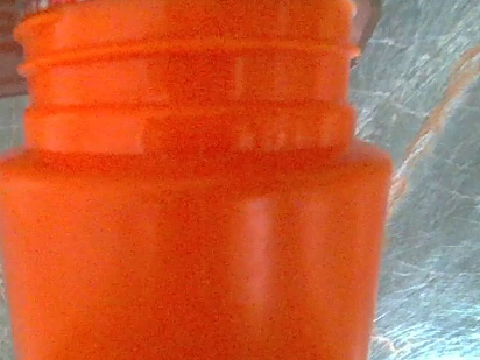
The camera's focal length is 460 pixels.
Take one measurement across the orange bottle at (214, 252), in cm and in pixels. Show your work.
True span ≈ 5.0 cm
Endpoints: (2, 252), (379, 252)
Apparent span = 379 − 2 = 377 px
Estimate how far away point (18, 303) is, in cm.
6.1
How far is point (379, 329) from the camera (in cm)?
15.3
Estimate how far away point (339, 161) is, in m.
0.05
